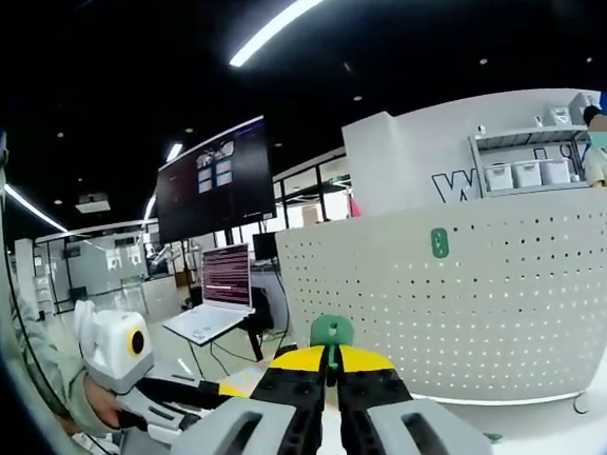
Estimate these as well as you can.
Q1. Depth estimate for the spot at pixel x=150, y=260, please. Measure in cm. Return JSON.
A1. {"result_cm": 415.9}

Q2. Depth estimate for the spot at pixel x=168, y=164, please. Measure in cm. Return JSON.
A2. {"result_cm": 82.0}

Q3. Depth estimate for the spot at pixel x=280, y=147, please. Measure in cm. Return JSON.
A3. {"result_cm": 384.9}

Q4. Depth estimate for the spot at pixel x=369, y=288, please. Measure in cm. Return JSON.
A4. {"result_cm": 36.9}

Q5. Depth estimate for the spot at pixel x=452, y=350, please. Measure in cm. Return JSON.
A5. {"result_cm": 26.1}

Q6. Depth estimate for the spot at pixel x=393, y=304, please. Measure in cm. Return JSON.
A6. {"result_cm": 33.8}

